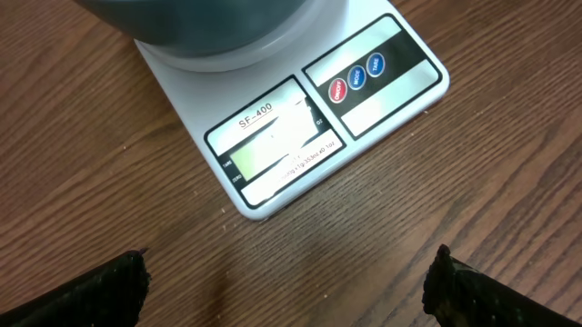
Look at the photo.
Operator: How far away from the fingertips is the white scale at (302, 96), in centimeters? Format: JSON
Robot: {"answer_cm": 11.3}
